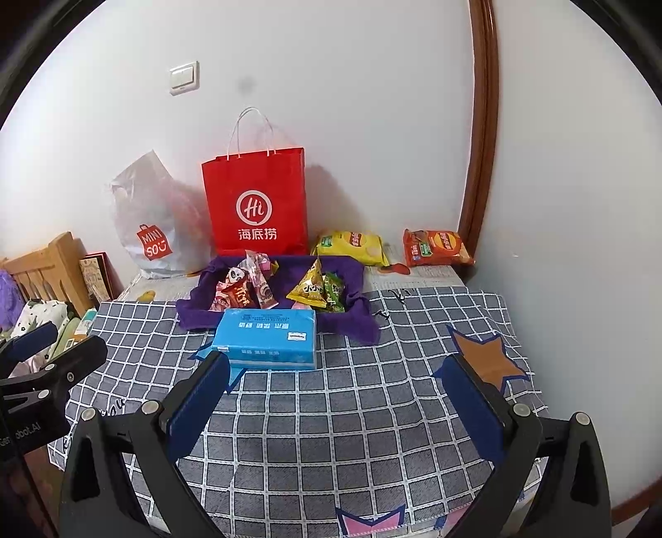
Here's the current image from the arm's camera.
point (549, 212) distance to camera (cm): 37
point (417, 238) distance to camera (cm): 65
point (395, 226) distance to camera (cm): 70
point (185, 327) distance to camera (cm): 41
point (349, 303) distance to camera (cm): 46
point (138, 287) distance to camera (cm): 53
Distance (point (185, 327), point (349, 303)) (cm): 31
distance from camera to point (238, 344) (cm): 34
